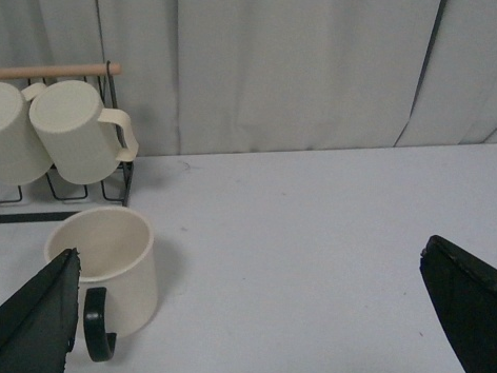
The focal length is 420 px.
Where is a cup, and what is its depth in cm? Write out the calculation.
Position in the image: (111, 236)
Endpoints: (84, 212), (138, 329)
Span in pixels = sqrt((138 - 84)^2 + (329 - 212)^2) = 129 px
Physical span ≈ 11.8 cm
Depth = focal length * physical span / span in pixels = 420 * 11.8 / 129 = 38.4 cm
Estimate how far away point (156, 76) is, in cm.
55.0
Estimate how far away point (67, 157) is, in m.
0.450
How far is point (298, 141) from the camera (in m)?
0.644
